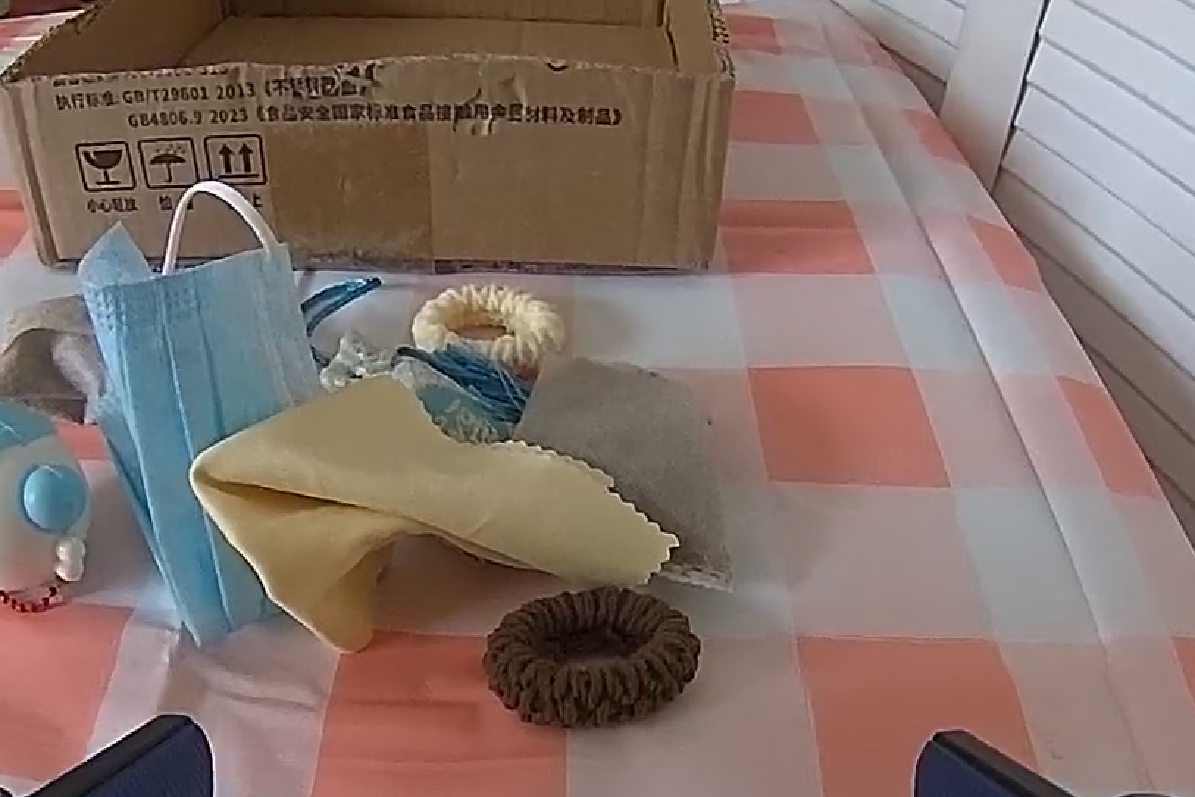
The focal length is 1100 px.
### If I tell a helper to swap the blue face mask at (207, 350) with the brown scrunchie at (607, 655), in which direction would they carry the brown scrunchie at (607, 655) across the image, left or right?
left

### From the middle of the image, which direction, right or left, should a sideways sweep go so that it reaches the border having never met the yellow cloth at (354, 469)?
right

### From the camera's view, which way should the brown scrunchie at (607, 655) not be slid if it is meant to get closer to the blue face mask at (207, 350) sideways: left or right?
right

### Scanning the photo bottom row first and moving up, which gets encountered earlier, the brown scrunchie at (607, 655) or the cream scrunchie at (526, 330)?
the brown scrunchie

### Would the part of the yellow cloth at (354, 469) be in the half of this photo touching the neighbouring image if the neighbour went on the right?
no

